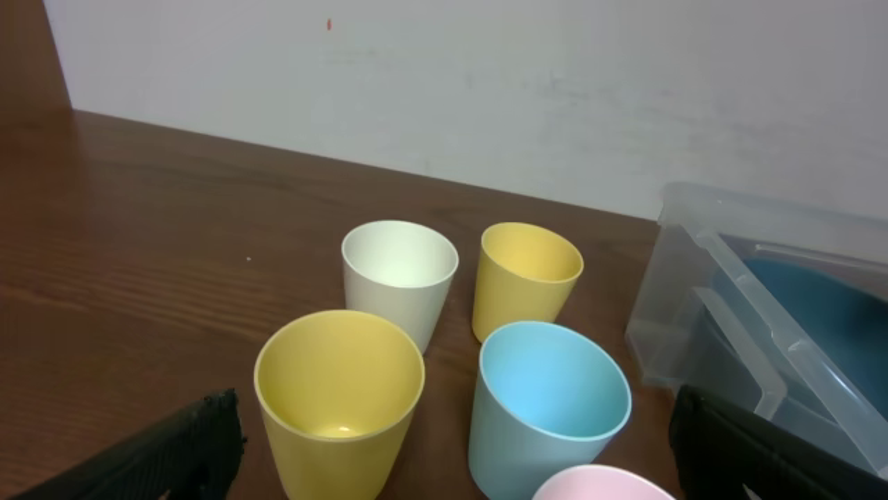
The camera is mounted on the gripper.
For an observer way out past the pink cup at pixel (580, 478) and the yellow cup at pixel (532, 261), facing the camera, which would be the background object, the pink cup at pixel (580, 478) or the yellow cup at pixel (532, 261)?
The pink cup.

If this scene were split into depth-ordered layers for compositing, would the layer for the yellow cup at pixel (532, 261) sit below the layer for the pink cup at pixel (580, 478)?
Yes.

